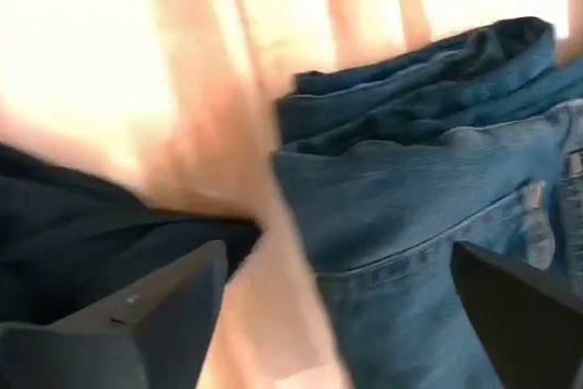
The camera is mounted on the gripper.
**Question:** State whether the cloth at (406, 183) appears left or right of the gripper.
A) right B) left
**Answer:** A)

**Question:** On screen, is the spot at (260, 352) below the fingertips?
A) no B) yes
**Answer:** B)

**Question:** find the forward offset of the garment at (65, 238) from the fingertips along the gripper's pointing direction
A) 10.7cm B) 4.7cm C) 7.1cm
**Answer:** C)

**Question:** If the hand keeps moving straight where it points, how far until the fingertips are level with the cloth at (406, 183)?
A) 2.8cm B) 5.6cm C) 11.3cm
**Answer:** B)

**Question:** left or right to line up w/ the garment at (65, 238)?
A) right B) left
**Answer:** B)

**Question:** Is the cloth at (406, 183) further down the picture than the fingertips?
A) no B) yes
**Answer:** A)

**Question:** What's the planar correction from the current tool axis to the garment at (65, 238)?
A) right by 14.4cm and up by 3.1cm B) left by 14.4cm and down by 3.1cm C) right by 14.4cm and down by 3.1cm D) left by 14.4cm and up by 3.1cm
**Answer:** B)

